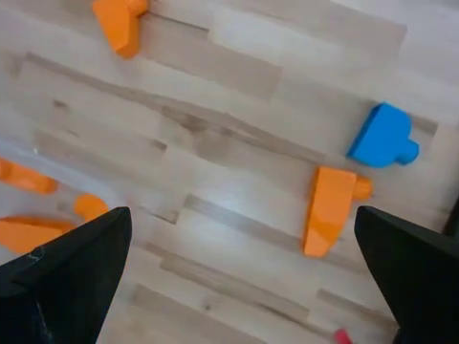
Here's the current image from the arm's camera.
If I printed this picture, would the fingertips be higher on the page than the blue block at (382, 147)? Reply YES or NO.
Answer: NO
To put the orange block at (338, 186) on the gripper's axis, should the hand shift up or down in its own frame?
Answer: down
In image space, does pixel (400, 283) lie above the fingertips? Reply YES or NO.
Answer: NO
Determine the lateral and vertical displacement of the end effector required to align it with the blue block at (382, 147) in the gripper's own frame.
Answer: 15.3 centimetres to the right and 3.4 centimetres down
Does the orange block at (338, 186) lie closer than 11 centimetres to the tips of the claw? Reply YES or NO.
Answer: NO
